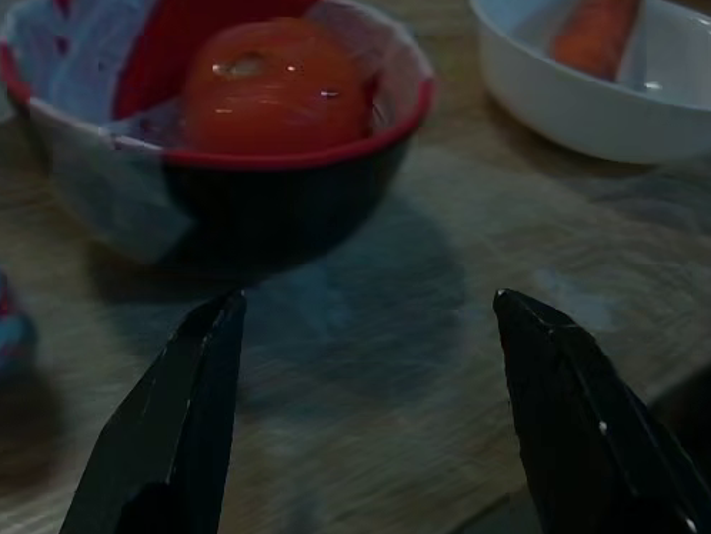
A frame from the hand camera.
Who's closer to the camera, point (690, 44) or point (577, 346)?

point (577, 346)

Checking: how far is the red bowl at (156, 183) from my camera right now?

13.3 centimeters

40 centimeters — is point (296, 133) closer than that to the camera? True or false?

true

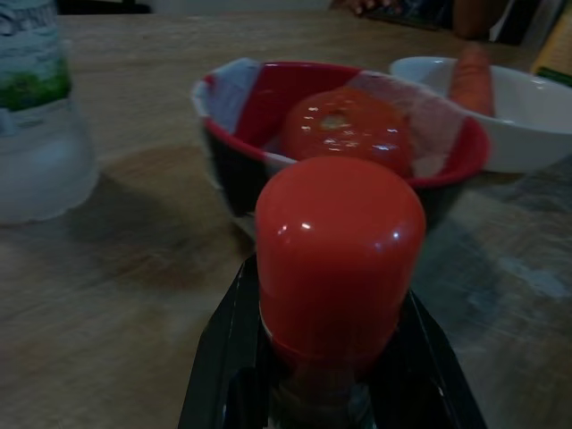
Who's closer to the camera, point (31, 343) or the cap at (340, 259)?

the cap at (340, 259)

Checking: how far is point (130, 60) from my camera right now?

38.7 centimeters

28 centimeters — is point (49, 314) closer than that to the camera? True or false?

true

